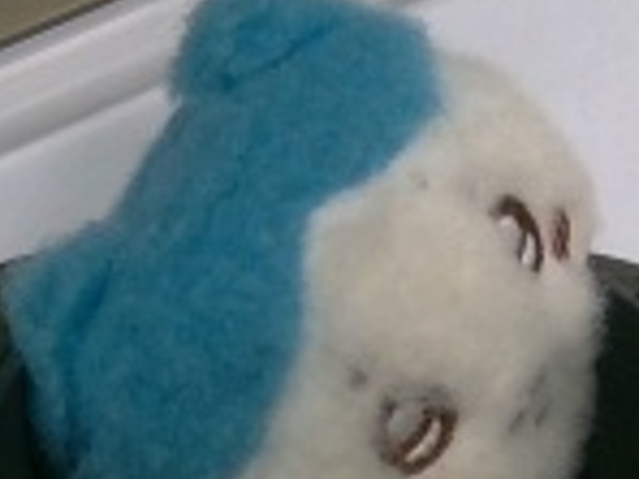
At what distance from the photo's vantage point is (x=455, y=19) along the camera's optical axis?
0.133 metres

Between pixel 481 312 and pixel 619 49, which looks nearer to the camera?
pixel 481 312

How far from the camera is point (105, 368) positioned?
0.073 m

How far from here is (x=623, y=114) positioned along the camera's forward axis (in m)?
0.131

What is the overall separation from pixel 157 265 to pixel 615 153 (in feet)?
0.255

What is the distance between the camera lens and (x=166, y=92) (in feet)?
0.405

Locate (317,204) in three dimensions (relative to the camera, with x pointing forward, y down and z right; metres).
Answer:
(0.071, -0.003, 0.000)

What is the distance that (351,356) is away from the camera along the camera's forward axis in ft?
0.233

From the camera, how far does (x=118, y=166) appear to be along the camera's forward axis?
0.389 ft

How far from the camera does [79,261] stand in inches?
3.04

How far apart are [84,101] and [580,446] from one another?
7.4 cm

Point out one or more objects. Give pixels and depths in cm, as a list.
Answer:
- small round plush toy [313, 381]: 7.0 cm

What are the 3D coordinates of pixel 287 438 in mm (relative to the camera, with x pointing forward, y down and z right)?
(71, 15, -3)

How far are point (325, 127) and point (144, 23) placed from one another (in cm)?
6.1

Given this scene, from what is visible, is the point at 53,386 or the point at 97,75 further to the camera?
the point at 97,75

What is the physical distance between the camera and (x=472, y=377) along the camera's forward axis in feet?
0.251
